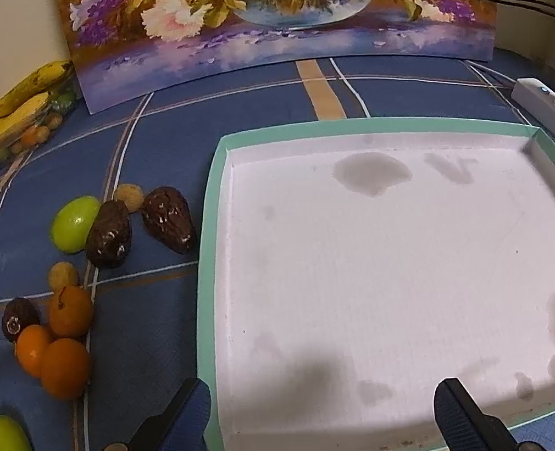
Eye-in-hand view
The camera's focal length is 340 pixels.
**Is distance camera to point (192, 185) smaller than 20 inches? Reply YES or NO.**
YES

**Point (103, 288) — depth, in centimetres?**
22.2

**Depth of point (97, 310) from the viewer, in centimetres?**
21.1

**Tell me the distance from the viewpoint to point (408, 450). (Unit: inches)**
5.0

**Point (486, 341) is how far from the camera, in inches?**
6.2

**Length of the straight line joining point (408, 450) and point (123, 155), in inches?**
13.7

